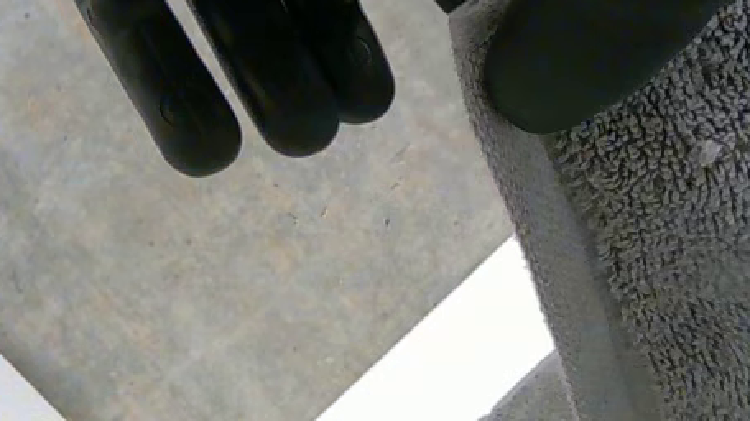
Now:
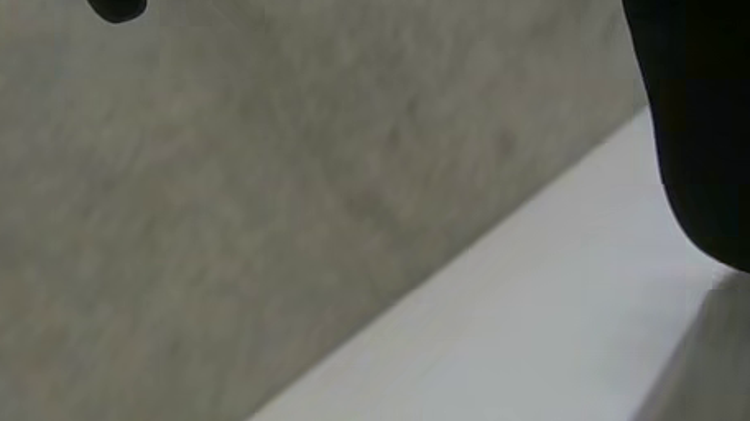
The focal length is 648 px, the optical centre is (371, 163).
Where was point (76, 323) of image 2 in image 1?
[301, 203]
